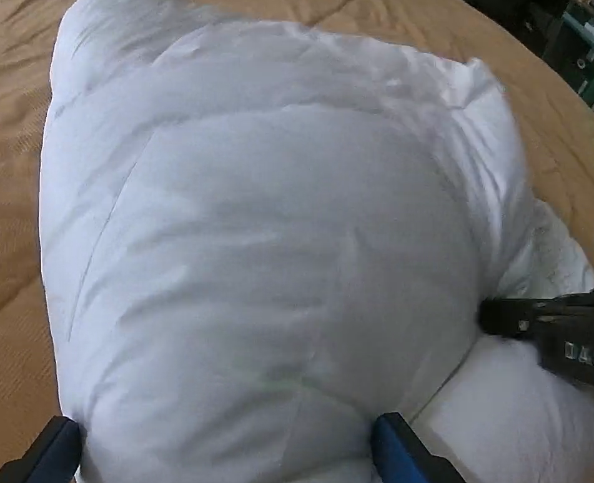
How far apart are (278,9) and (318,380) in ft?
1.63

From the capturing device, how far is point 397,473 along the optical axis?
8.8 cm

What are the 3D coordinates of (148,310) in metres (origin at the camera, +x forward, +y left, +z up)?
(0.093, 0.038, -0.017)

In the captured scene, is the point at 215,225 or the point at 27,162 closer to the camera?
the point at 215,225

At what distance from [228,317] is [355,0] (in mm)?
612

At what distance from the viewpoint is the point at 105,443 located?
0.08 m

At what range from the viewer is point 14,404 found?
0.457 feet

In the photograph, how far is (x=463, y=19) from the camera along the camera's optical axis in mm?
627

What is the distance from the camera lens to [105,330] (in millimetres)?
95

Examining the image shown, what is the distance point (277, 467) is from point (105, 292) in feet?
0.22

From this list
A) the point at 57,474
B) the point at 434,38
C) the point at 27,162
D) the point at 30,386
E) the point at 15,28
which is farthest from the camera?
the point at 434,38

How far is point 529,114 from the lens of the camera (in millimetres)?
434

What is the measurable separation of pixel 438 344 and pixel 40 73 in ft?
1.35

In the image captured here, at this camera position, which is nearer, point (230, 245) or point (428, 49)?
point (230, 245)

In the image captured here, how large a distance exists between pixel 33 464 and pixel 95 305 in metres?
0.05

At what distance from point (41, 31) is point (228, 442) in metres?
0.54

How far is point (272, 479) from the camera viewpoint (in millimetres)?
81

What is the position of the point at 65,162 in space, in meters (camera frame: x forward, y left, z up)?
(0.131, 0.089, 0.035)

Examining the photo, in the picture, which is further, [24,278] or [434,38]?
[434,38]

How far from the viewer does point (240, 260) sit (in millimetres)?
100

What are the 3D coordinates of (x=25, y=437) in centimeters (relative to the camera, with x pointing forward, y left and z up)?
(13.2, 12.8, -9.1)

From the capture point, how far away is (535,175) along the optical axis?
1.138 ft

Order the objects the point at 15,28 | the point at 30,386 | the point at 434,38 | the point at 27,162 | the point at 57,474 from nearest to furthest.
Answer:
1. the point at 57,474
2. the point at 30,386
3. the point at 27,162
4. the point at 15,28
5. the point at 434,38
